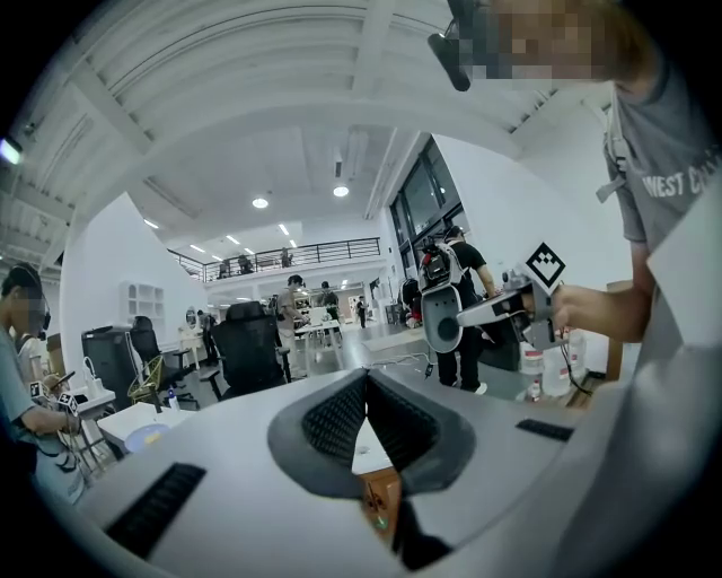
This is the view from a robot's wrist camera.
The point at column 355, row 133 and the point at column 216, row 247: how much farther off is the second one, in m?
2.87 meters
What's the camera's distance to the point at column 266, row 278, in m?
5.90 meters
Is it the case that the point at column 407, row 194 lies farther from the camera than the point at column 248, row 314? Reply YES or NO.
YES
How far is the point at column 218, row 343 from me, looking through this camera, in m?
1.20 meters
